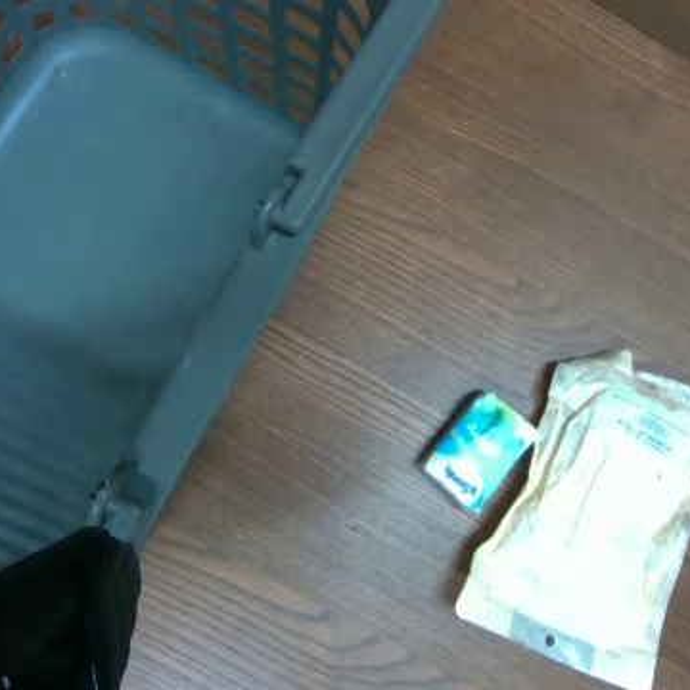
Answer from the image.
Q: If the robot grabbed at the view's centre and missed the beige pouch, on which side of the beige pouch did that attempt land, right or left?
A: left
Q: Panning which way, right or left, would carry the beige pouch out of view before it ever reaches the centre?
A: left
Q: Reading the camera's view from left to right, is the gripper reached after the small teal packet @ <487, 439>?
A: no
